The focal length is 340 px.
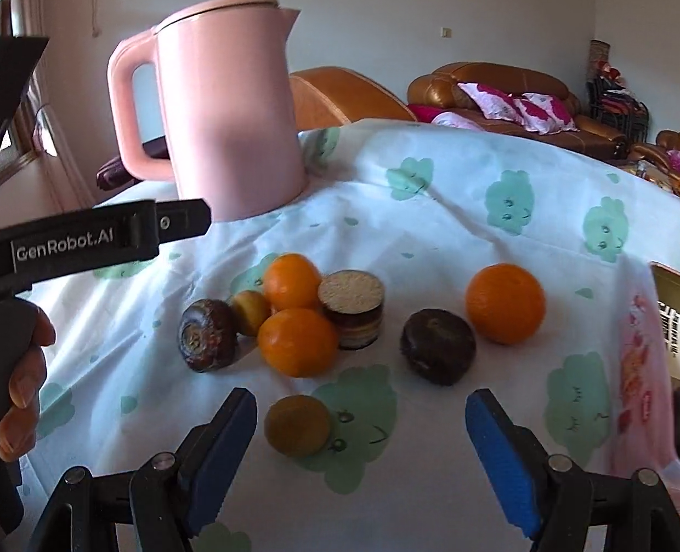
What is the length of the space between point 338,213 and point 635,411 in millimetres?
256

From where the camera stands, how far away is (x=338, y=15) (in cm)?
181.5

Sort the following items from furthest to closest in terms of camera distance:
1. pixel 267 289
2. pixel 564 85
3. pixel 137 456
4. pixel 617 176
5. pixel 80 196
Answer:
pixel 564 85, pixel 80 196, pixel 617 176, pixel 267 289, pixel 137 456

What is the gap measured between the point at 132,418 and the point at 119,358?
5.1 cm

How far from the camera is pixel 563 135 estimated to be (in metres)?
2.042

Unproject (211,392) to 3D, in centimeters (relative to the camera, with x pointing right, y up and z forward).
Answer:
(-6.8, -6.0, 16.0)

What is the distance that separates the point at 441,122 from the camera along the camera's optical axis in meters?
1.208

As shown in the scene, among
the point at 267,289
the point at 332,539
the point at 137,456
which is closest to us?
the point at 332,539

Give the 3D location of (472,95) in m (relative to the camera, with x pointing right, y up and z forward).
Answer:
(0.909, 1.303, 1.999)

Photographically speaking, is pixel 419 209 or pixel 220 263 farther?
pixel 419 209

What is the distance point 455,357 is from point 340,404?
0.058m

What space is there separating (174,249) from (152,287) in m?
0.051

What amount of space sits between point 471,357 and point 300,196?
0.249 m

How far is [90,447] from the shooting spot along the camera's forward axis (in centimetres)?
12.9

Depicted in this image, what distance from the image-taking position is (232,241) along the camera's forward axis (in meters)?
0.275

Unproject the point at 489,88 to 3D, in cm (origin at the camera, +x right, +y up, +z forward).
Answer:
(105.7, 139.2, 200.3)

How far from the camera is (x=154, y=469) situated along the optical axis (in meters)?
0.063

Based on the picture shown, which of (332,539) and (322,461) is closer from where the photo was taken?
(332,539)

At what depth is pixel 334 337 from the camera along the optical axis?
0.158 meters

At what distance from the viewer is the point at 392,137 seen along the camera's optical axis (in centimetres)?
31.9

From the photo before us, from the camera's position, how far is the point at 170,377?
6.55 inches

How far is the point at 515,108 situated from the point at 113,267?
8.352 ft

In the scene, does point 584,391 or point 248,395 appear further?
point 584,391
